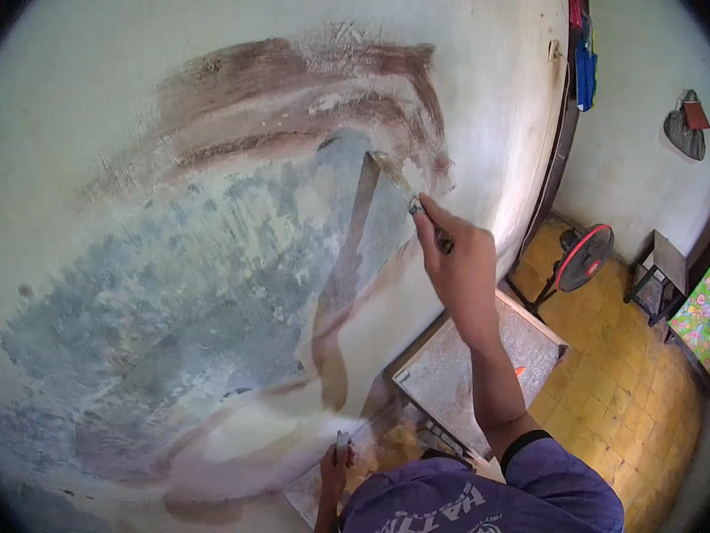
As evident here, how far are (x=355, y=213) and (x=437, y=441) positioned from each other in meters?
1.343

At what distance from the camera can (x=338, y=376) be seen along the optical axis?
0.665 meters

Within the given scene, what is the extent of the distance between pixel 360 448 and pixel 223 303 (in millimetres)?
1402

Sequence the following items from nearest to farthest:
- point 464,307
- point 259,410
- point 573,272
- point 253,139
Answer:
point 253,139 → point 464,307 → point 259,410 → point 573,272

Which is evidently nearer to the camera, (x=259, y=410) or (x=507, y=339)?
(x=259, y=410)

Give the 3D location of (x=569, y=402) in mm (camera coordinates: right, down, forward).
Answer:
(1383, 873, 1186)

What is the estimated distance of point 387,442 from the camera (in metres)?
1.291

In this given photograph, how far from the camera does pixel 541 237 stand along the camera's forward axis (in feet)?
6.331

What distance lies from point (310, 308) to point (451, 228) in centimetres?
25.1

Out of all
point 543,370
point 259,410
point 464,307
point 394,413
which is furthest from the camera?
point 394,413

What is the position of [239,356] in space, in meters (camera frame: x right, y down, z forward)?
(-0.172, 0.135, 0.367)

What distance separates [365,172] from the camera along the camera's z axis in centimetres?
34.1

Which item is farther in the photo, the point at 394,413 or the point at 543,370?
the point at 394,413

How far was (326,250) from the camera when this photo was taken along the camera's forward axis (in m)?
0.376

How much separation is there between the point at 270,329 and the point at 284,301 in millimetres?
54

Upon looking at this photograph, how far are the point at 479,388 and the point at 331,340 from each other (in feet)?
1.016

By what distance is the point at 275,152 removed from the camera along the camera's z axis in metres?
0.242

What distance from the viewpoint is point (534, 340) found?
0.824m

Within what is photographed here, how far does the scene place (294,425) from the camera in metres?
0.680

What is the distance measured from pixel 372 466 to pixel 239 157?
159.6 centimetres

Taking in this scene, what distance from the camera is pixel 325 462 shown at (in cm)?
48.9

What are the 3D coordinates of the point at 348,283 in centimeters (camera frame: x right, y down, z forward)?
(-1.0, 2.8, 46.1)

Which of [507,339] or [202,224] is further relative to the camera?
[507,339]
